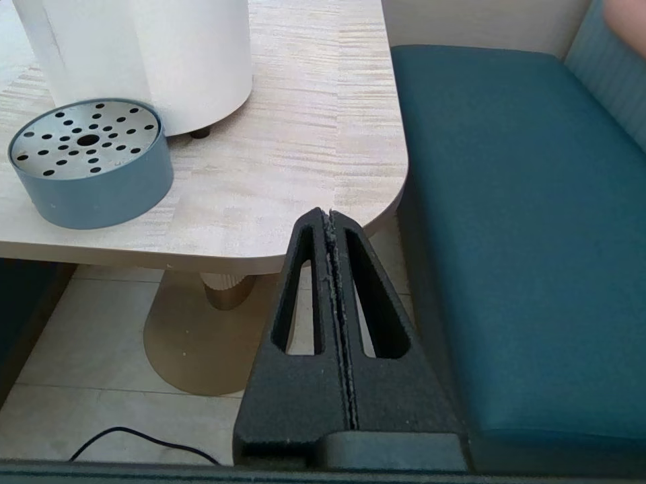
<question>From the camera, how far is the spot at pixel [522, 163]?</question>
<answer>94.3 centimeters</answer>
<question>How much distance separates the camera from the spot at pixel [538, 229]?</question>
<answer>80.7 centimeters</answer>
<question>Compared with the spot at pixel [530, 371], is the spot at pixel [42, 380] closer to the camera? (yes/no)</question>
<answer>no</answer>
<question>How far does the camera sit from the spot at pixel [108, 324]?</question>
<answer>110.6 centimeters</answer>
<question>How far is it from the spot at pixel [522, 163] over to the spot at pixel [118, 260]?</question>
<answer>86.5 centimeters</answer>
